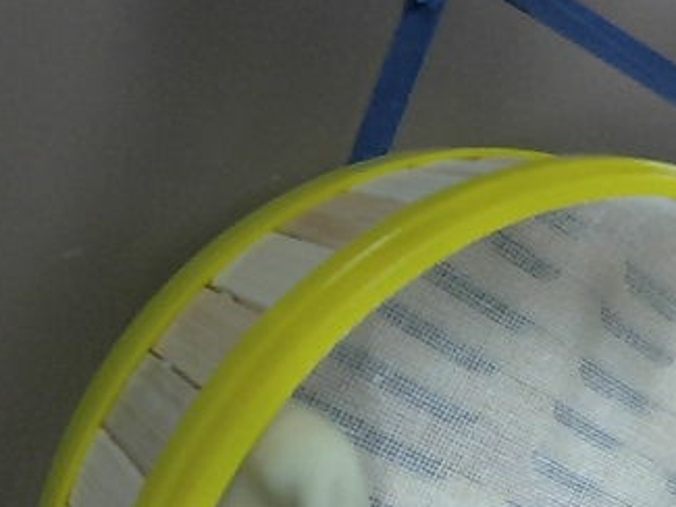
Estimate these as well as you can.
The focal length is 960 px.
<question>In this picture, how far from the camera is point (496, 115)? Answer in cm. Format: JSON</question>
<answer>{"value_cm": 24.9}</answer>
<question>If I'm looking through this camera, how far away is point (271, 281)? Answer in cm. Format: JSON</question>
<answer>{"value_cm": 18.5}</answer>
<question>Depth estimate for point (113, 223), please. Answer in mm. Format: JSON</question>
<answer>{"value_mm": 209}</answer>
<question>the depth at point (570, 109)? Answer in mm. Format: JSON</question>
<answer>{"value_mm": 259}</answer>
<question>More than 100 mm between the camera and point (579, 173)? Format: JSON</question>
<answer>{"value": true}</answer>
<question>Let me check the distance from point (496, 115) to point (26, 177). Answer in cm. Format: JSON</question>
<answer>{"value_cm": 11.6}</answer>
